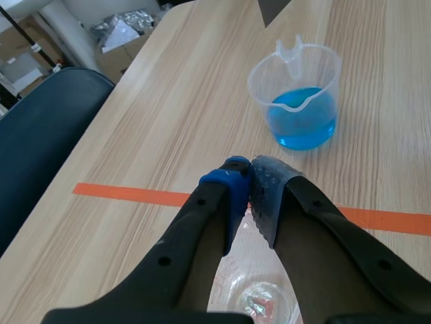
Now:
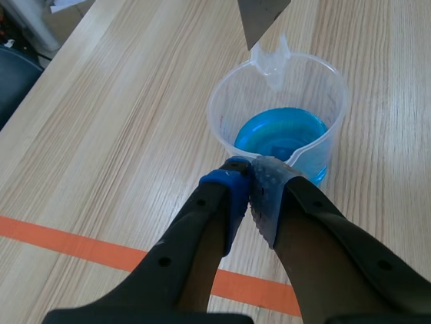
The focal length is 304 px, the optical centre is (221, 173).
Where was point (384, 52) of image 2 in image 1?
[380, 48]
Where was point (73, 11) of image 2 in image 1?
[121, 50]
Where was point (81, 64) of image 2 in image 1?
[144, 78]
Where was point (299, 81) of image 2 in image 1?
[310, 65]
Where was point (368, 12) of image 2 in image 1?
[368, 21]
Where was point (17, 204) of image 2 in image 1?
[104, 175]
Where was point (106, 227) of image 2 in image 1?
[172, 183]
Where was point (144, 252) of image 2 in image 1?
hidden
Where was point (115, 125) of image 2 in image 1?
[175, 117]
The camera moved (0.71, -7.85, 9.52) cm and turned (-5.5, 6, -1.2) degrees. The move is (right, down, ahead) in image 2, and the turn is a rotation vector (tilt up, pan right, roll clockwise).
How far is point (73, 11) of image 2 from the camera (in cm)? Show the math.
Same point in image 1: (121, 50)
Lens distortion: small
With the camera's turn undone = (121, 50) rotated by (5.5, -6, 1.2) degrees = (82, 6)
Disparity in x = 82 - 73 = 9 px, too small to triangulate
Estimated depth ≈ 174.1 cm
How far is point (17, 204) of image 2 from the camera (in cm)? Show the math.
Same point in image 1: (104, 175)
Lens distortion: small
With the camera's turn undone = (104, 175) rotated by (5.5, -6, 1.2) degrees = (65, 142)
Disparity in y = 142 - 204 = -62 px
Pixels from centre = 142 - 173 = -31 px
Depth = (focal length * move down - pixels from centre * move ahead) / disparity = (304 * (-7.85) - (-31) * 9.52) / (-62) = (-2386.4 - (-295.12)) / (-62) = -2091.28 / (-62) = 33.7 cm
